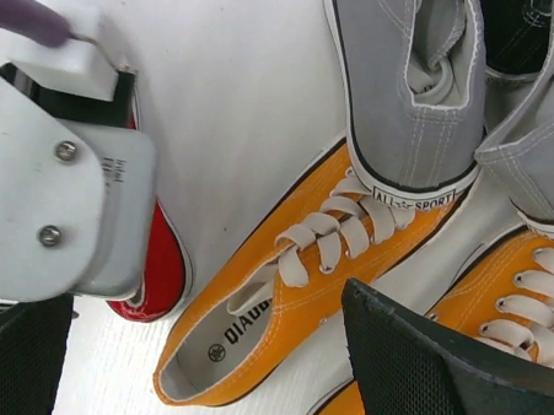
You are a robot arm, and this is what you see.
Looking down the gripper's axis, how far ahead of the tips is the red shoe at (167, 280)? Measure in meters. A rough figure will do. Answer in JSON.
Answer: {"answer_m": 0.09}
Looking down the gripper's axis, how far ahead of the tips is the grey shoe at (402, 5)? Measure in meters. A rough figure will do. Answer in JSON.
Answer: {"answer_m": 0.16}
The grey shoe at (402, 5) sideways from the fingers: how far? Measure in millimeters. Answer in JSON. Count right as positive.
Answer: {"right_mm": 102}
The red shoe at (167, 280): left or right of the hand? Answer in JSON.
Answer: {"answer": "left"}
